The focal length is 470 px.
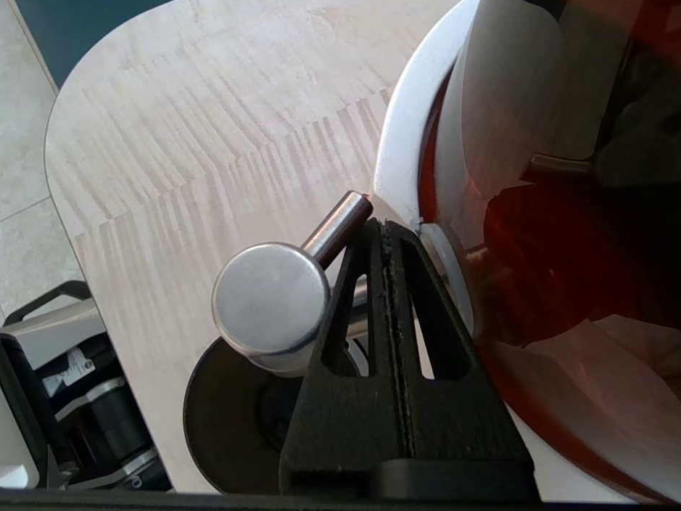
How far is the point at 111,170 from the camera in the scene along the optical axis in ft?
1.329

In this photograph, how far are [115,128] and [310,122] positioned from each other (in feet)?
0.575

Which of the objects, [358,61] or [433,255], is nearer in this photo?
[433,255]

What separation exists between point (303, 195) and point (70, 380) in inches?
29.21

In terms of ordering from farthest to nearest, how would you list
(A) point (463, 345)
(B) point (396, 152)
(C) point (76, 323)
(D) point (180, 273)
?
(C) point (76, 323)
(D) point (180, 273)
(B) point (396, 152)
(A) point (463, 345)

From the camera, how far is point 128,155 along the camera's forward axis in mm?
410

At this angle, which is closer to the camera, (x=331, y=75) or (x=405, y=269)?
(x=405, y=269)

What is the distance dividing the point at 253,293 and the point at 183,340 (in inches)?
11.44

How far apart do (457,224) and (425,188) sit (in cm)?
2.0

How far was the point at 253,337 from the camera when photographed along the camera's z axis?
0.098 meters

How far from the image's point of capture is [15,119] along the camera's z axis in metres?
1.299

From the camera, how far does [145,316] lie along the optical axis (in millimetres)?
370

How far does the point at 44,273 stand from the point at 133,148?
3.121ft

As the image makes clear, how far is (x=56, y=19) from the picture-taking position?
0.831 meters

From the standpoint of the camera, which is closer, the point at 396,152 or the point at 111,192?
the point at 396,152

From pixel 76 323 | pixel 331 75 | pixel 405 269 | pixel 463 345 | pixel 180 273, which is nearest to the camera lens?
pixel 463 345

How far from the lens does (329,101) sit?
1.412 feet

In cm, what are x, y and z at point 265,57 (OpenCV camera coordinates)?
(-7.2, -18.8, 44.3)

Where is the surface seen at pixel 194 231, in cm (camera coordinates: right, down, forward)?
(-12.3, -2.0, 39.1)

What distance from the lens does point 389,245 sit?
11.2 centimetres

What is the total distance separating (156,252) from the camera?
385mm

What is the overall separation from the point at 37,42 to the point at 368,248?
0.989 metres

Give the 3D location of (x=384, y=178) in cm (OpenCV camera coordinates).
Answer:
(1.3, -2.3, 14.3)
